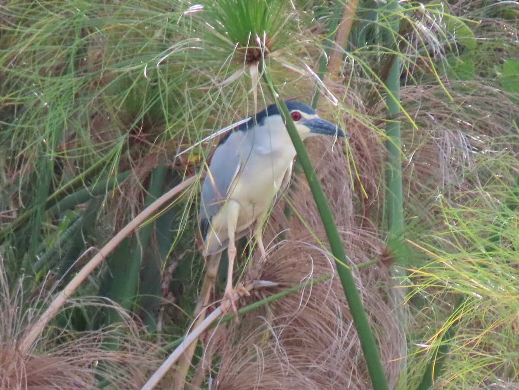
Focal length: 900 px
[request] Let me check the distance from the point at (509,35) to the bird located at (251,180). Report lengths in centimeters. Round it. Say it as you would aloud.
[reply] eighty centimetres
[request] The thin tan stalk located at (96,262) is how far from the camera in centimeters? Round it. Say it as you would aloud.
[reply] one hundred forty-five centimetres
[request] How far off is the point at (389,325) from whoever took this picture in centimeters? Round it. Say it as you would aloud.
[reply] one hundred fifty-one centimetres
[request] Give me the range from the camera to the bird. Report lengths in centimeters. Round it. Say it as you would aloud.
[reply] one hundred sixty-one centimetres
